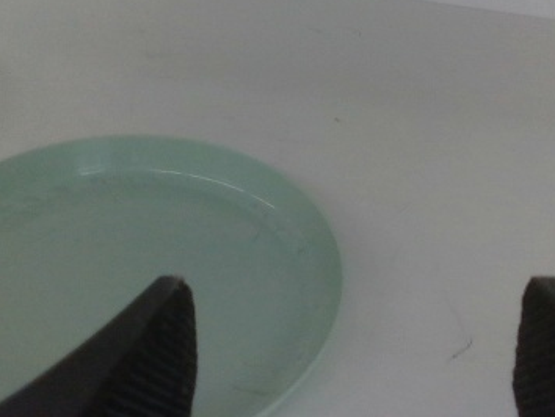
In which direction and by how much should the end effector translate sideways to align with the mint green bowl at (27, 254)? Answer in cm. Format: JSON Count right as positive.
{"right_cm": -14.1}
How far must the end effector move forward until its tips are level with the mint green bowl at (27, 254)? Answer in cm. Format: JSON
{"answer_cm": 18.1}
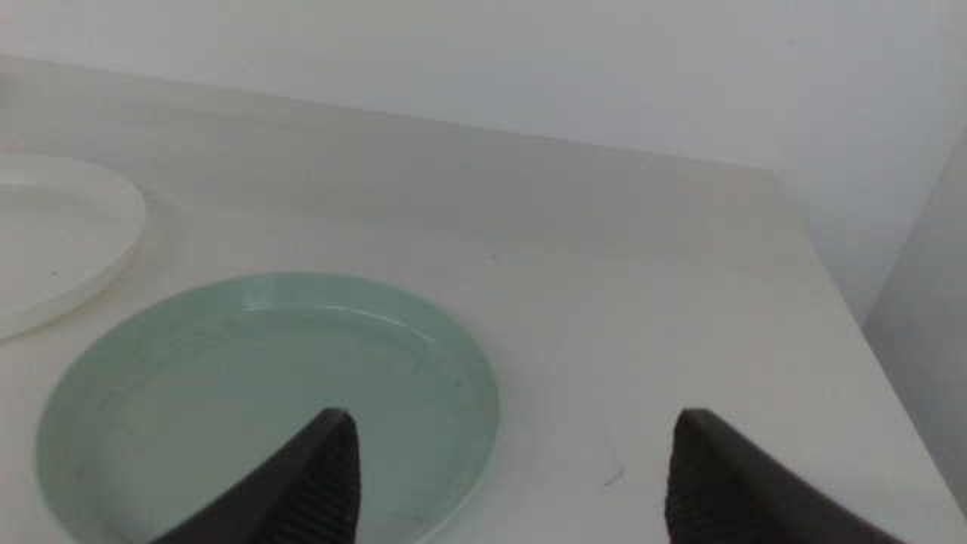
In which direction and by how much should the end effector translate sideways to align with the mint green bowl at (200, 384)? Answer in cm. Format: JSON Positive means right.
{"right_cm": -14.0}
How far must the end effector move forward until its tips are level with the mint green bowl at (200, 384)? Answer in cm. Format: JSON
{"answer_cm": 18.3}
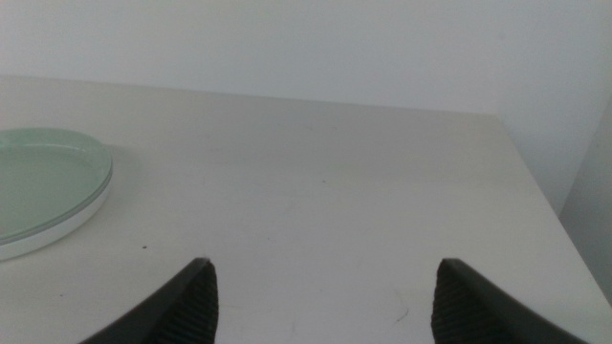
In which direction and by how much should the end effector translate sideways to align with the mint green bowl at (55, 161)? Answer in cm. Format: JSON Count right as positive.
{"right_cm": -27.4}
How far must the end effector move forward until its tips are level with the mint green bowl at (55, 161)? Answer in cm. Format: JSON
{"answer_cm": 33.6}
